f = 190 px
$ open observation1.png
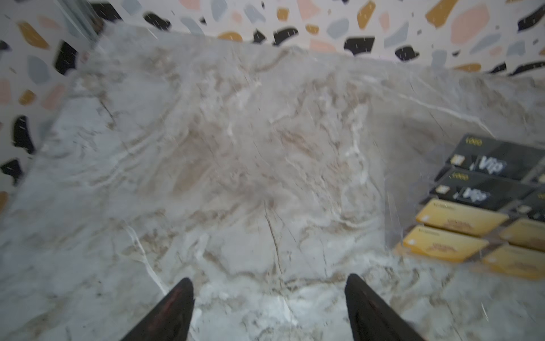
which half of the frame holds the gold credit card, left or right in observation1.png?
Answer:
Right
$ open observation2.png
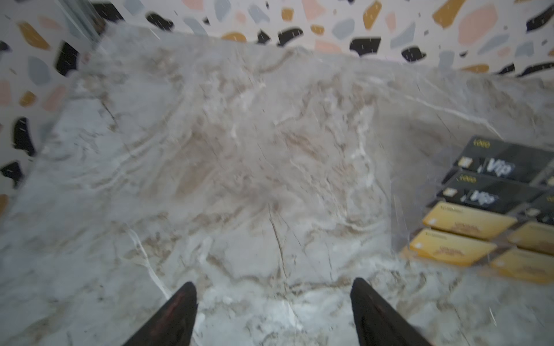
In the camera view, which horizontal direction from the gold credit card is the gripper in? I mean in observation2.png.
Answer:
Left
